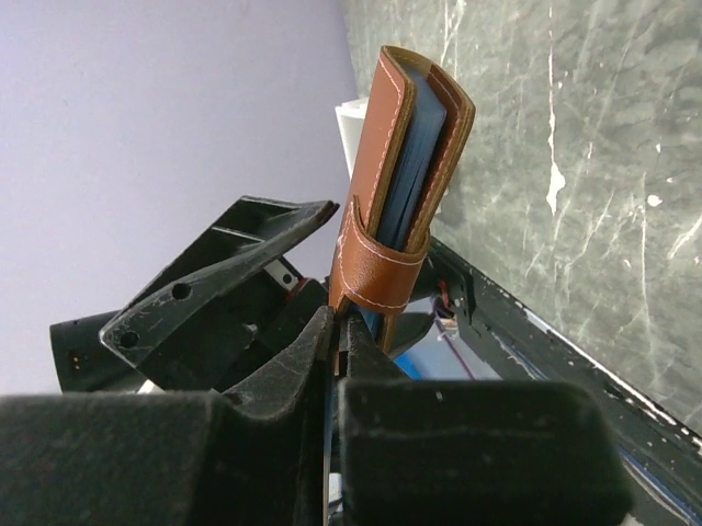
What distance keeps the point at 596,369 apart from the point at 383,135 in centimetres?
29.6

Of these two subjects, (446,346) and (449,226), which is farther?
(446,346)

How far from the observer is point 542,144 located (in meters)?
0.310

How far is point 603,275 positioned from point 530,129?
0.387 ft

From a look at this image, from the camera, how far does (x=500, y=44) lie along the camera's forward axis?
32.2 cm

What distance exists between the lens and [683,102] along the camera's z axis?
0.662 ft

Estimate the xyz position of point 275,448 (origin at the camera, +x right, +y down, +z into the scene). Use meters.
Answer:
(-0.010, 0.022, 0.051)

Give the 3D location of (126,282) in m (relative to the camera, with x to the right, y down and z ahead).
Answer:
(-0.418, 0.040, 0.771)

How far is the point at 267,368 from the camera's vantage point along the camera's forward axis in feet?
0.295

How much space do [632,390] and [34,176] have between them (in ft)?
2.705

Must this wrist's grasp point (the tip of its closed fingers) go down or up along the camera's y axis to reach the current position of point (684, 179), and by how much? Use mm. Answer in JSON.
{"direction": "up", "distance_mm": 57}

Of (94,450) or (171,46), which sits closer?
(94,450)

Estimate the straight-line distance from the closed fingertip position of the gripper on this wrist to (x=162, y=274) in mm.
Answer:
118

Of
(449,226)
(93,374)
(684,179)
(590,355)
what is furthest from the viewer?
(449,226)

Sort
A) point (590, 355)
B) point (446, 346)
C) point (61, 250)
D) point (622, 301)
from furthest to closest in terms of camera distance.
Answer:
point (61, 250) → point (446, 346) → point (590, 355) → point (622, 301)

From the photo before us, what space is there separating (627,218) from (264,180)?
2.062 feet

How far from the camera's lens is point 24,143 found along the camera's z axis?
25.72 inches

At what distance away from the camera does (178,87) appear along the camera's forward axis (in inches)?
27.08

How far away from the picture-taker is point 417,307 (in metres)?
0.625

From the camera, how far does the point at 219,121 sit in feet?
2.368

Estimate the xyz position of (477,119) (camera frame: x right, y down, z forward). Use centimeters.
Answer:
(10.7, -12.6, 38.7)

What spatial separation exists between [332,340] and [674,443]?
0.271m

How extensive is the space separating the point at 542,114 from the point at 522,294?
16.8cm

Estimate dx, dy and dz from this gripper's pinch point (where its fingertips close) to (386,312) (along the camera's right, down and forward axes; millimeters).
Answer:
(11, -1, -18)

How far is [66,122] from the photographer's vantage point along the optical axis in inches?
26.03

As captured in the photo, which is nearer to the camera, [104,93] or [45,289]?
[104,93]

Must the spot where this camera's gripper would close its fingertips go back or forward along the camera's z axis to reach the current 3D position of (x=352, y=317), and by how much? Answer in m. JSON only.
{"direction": "back", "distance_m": 0.021}
